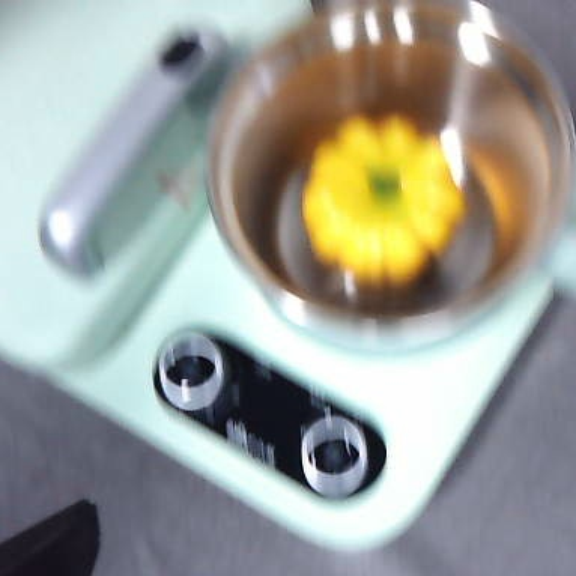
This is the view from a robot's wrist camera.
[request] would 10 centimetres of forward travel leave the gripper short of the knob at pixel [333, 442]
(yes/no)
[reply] Yes.
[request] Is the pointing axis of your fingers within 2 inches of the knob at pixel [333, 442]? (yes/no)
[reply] No.
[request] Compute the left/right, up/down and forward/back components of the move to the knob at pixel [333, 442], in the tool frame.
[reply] Left: 0.8 centimetres, down: 8.9 centimetres, forward: 19.5 centimetres.
